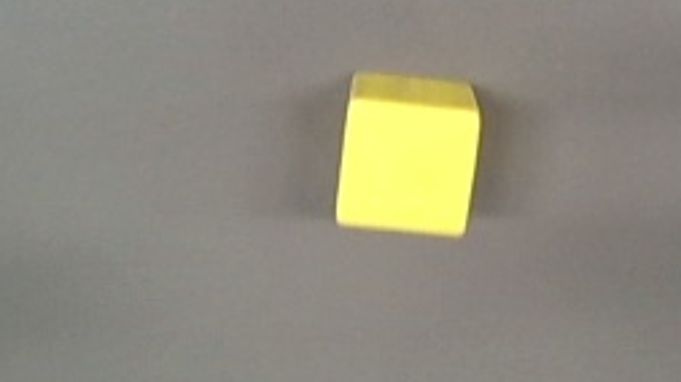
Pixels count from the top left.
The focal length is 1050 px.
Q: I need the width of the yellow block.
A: 2.1 inches
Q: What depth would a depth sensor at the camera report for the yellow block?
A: 15.4 inches
